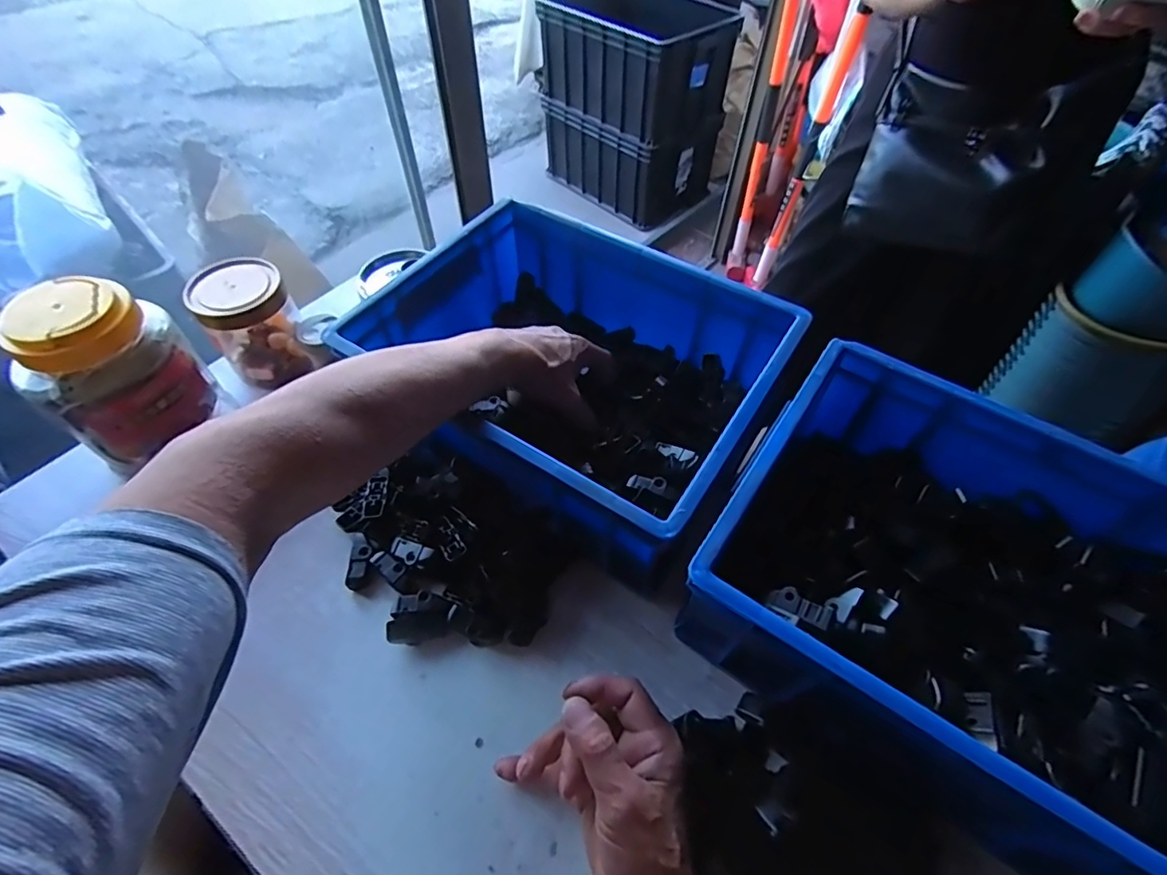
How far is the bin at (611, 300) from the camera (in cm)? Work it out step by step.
Edges: (345, 315), (683, 542)
Actual size ≈ 38.4 cm
Size in pixels = √((683 - 345)² + (542 - 315)²) = 407 px
Focal length ≈ 540 px
Depth = focal length · actual size / size in pixels = 540 · 38.4 / 407 = 50.9 cm
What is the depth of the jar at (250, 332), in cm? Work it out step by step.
Edges: (217, 262), (280, 387)
Actual size ≈ 14.2 cm
Size in pixels = √((280 - 217)² + (387 - 262)²) = 140 px
Depth = focal length · actual size / size in pixels = 540 · 14.2 / 140 = 54.8 cm
